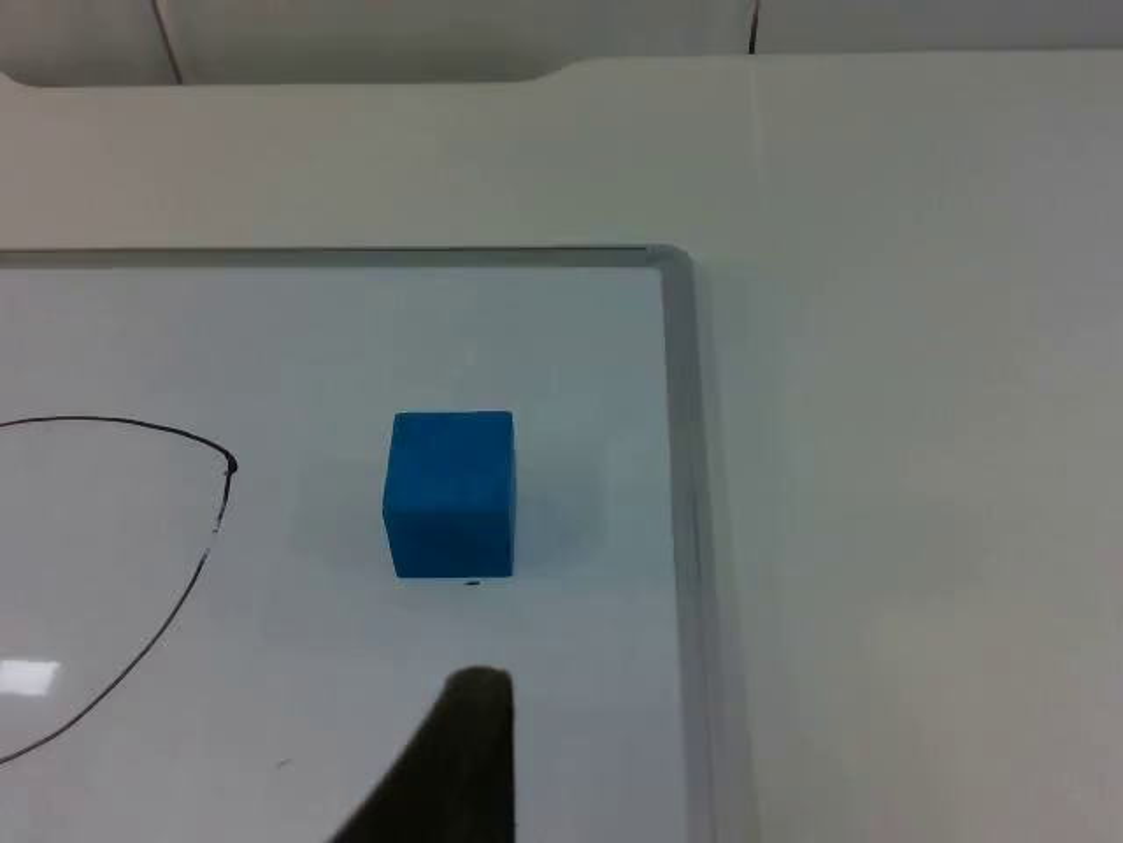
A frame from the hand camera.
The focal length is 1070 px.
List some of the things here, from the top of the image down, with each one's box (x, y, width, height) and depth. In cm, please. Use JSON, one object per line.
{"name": "whiteboard", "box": [0, 249, 709, 594], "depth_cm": 43.5}
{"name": "blue cube", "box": [383, 411, 133, 167], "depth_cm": 41.1}

